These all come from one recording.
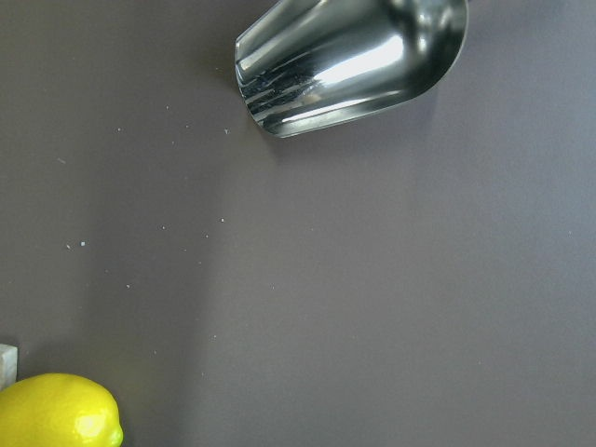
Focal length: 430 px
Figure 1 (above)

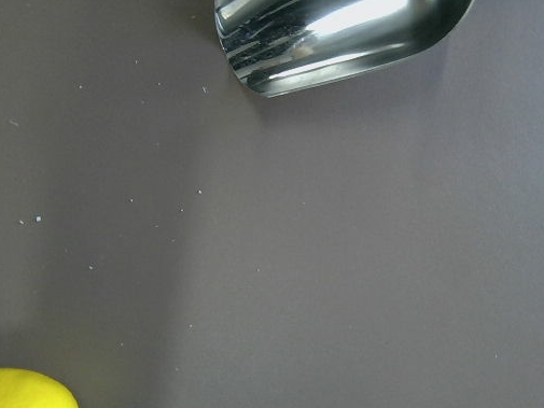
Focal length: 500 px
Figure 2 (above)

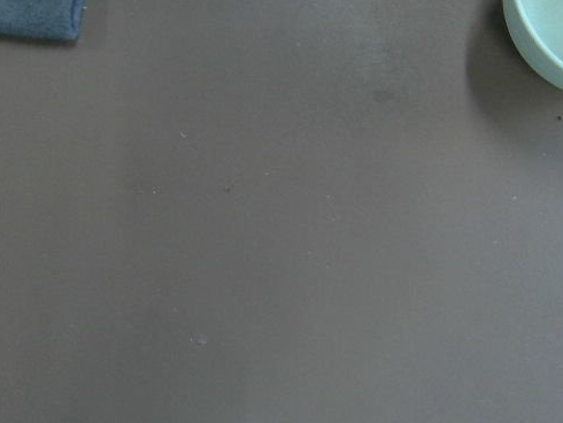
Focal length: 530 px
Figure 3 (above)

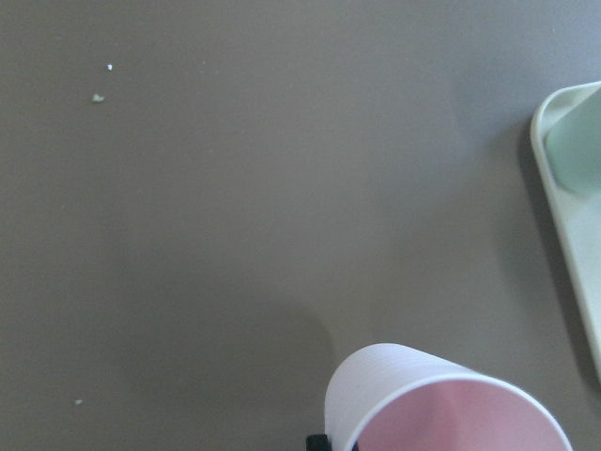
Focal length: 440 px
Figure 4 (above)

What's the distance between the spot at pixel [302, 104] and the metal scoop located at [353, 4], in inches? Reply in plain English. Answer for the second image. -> The segment joining the spot at pixel [302, 104] and the metal scoop located at [353, 4] has a length of 2.6 inches.
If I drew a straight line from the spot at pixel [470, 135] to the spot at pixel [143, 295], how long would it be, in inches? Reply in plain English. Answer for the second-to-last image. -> The distance from the spot at pixel [470, 135] to the spot at pixel [143, 295] is 8.8 inches.
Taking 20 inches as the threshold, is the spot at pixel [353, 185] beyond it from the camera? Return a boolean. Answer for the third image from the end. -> False
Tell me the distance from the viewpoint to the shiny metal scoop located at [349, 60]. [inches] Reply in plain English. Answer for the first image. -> The shiny metal scoop located at [349, 60] has a depth from the camera of 10.8 inches.
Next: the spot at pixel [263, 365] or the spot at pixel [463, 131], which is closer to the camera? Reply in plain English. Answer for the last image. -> Weighing the spot at pixel [263, 365] against the spot at pixel [463, 131] for camera distance, the nearer is the spot at pixel [263, 365].
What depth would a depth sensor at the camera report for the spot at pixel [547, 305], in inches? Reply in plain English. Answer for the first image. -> The distance from the camera to the spot at pixel [547, 305] is 12.6 inches.
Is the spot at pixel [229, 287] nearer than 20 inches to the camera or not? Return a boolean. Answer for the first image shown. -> True
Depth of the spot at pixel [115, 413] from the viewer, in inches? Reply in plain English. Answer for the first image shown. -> Looking through the camera, the spot at pixel [115, 413] is about 11.8 inches away.
